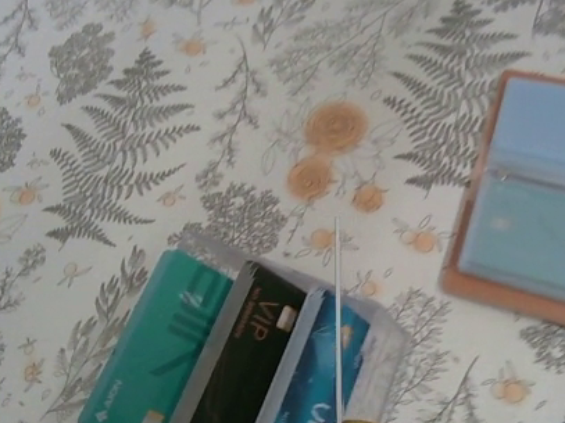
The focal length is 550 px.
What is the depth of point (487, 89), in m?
0.36
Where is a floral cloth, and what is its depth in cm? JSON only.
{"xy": [253, 79], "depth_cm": 38.1}
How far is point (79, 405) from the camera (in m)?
0.30
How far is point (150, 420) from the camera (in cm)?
24.2
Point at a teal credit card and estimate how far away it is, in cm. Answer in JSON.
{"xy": [142, 382], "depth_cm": 24.2}
